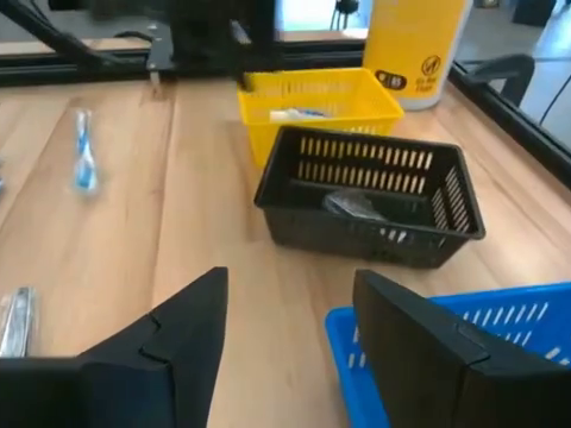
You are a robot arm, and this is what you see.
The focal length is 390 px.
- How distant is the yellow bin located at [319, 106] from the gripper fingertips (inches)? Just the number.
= 14.9
